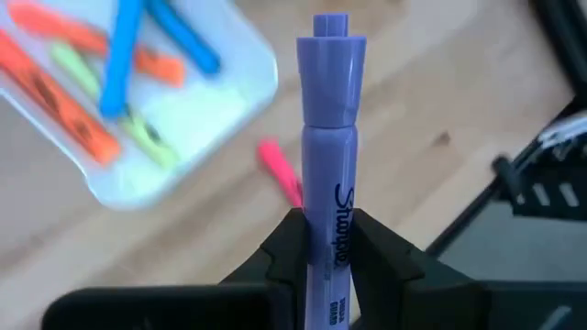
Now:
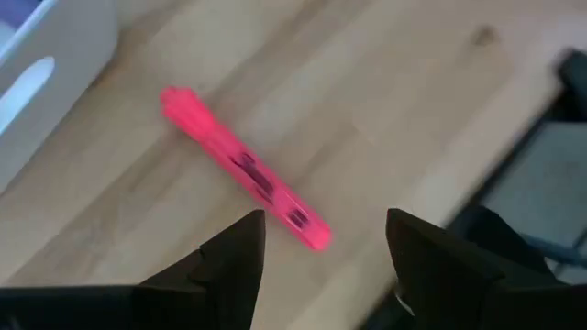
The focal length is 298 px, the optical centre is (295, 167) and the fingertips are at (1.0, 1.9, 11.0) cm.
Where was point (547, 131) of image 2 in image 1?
[489, 206]
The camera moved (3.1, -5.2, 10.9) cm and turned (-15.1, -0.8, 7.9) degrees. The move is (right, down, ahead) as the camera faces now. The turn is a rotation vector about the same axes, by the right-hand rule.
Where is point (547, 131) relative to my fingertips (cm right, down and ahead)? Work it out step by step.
Same point in image 1: (489, 206)
Lens distortion: small
Without the rotation = (489, 206) rotated by (15.1, 0.8, -7.9) degrees = (496, 99)
Parallax in x = 496 - 547 = -51 px
Pixels from centre = 496 - 295 = 201 px
Depth = (focal length * move right - pixels from centre * move ahead) / parallax = (298 * 3.1 - 201 * 10.9) / (-51) = (923.8 - 2190.9) / (-51) = -1267.1 / (-51) = 24.8 cm
Right of the camera: about 21.2 cm
Down from the camera: about -3.1 cm
From the fingertips = (right, down, depth) - fingertips = (21.2, -3.1, 24.8) - (1.0, 1.9, 11.0) = (20.2, -5.0, 13.8) cm
Between the fingers? no
